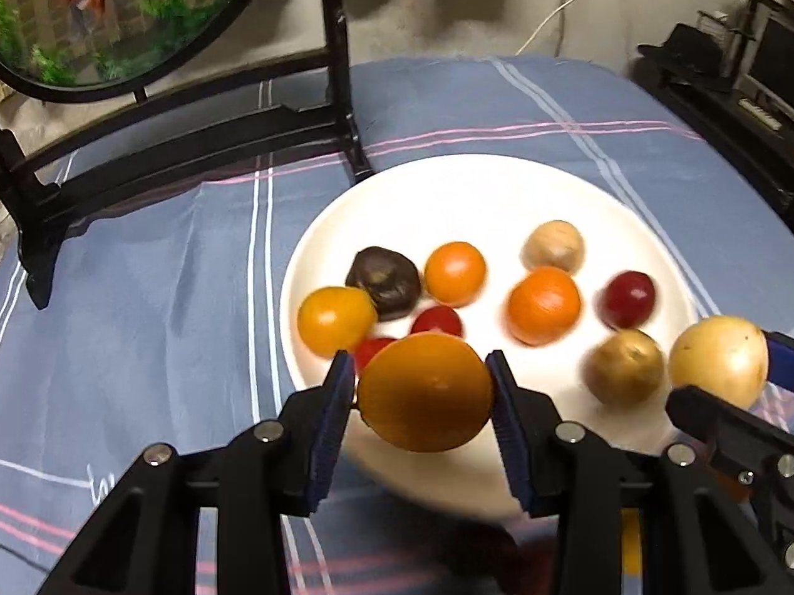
Question: How much is the width of the orange fruit at <425, 393>? [inches]
Answer: My estimate is 1.5 inches.

Question: Based on this photo, what's the distance between the blue-clothed counter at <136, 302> and the white plate at <479, 189>? [inches]
Answer: Roughly 10.9 inches.

Question: Which object lies further away from the lens, the orange fruit at <425, 393> or the blue-clothed counter?
Answer: Looks like the blue-clothed counter.

Question: Looking at this photo, what's the depth of the pale yellow fruit at <717, 361>? [inches]
Answer: I'd estimate 3.4 inches.

